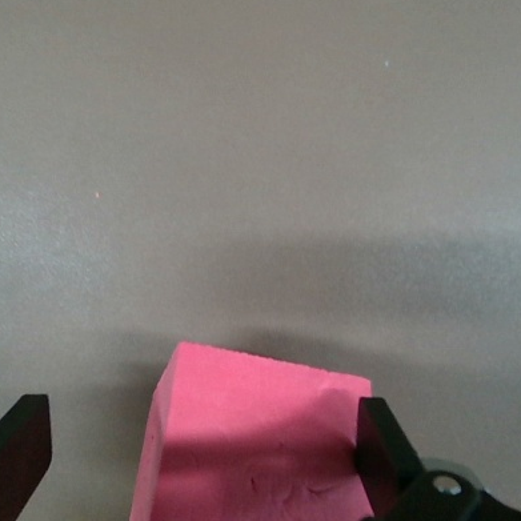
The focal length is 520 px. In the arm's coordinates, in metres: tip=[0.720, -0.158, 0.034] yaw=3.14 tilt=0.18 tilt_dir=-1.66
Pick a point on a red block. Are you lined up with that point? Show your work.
Red block: at (249, 452)
Spot straight below the gripper: (202, 426)
Offset right in the picture ≈ 0.014 m
Offset up in the picture ≈ -0.002 m
Picture right, in the arm's axes = (cos(yaw), sin(yaw)) = (cos(3.14), sin(3.14)) = (-1.000, 0.002)
Picture up, in the arm's axes = (-sin(yaw), cos(yaw)) = (-0.002, -1.000)
Move = offset right · picture right + offset up · picture up = 0.014 · (-1.000, 0.002) + (-0.002) · (-0.002, -1.000) = (-0.014, 0.002) m
Target = tip + move = (0.720, -0.158) + (-0.014, 0.002) = (0.706, -0.156) m
Length of the move = √((-0.014)² + 0.002²) = 0.014 m
Lined up (within 0.02 m)? 0.014 < 0.02, so yes
